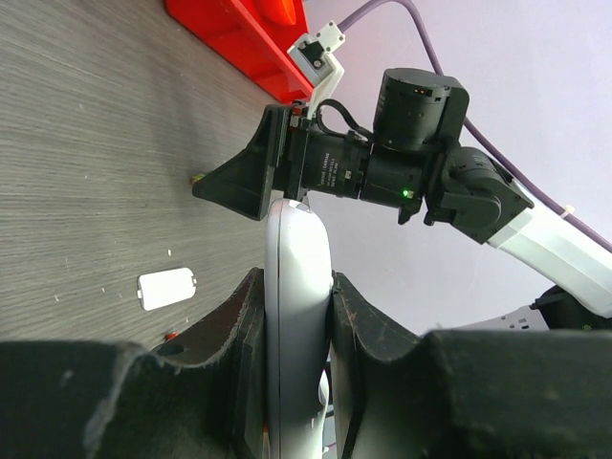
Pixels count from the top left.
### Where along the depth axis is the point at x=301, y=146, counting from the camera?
Roughly 0.322 m from the viewpoint.

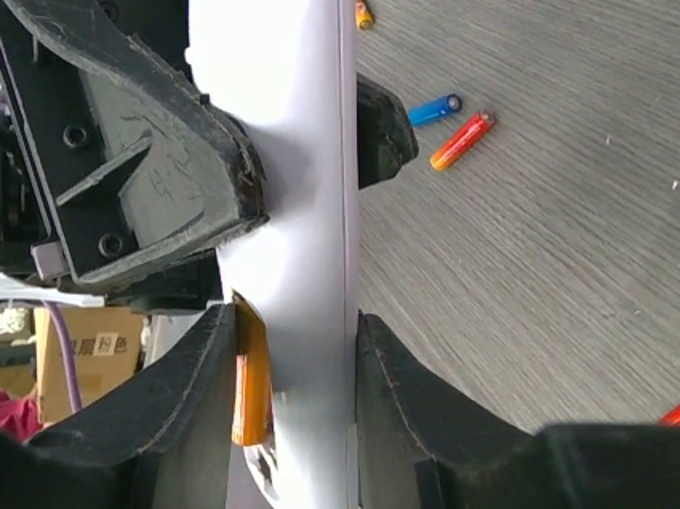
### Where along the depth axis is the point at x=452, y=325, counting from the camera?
Roughly 0.338 m from the viewpoint.

